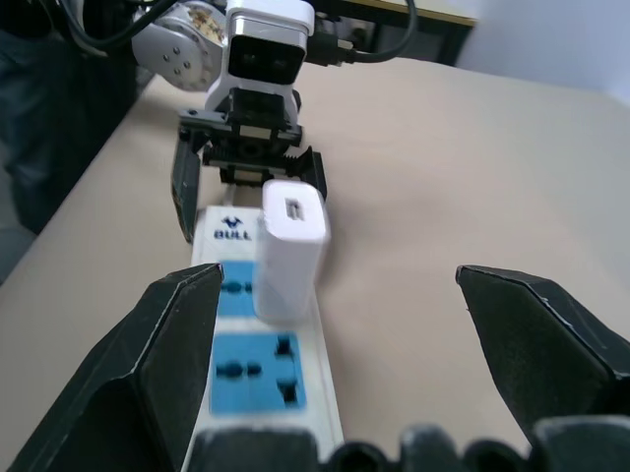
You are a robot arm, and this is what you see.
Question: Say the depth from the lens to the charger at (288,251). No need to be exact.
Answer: 14cm

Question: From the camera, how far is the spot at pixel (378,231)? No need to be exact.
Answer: 28cm

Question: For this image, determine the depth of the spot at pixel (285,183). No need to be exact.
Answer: 17cm

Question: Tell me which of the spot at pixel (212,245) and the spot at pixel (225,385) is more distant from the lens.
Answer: the spot at pixel (212,245)

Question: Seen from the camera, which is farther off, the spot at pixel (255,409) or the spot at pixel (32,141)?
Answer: the spot at pixel (32,141)

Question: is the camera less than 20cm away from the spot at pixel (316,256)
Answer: yes

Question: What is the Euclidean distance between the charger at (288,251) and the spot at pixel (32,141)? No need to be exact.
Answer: 86cm

